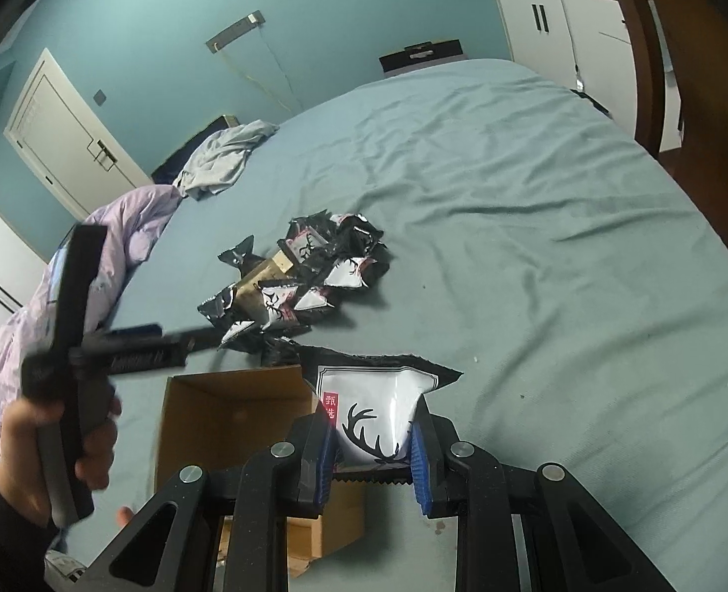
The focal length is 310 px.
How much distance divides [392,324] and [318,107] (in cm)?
76.5

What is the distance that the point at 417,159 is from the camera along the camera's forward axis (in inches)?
16.42

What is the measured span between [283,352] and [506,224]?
0.261 m

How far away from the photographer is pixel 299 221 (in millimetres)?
371

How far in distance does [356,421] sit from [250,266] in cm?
33.5

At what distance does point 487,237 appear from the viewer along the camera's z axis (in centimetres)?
29.4

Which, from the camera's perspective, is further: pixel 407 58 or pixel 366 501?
pixel 407 58

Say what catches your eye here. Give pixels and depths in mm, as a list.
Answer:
- cardboard box (231,424): 287 mm
- white snack packet (376,409): 103 mm

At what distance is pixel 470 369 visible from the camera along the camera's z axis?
23.3cm

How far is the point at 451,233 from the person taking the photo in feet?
1.036

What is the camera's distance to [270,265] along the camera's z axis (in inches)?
13.32

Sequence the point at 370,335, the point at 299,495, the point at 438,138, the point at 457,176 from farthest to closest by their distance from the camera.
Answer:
1. the point at 438,138
2. the point at 457,176
3. the point at 370,335
4. the point at 299,495

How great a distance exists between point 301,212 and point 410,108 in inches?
13.04

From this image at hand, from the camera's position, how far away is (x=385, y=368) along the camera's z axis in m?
0.113

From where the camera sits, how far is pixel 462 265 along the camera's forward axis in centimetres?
28.9

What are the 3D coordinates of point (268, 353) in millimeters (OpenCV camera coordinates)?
(-94, 55, 290)

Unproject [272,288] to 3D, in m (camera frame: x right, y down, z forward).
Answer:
(-0.100, -0.009, 0.328)

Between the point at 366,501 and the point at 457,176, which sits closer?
the point at 366,501
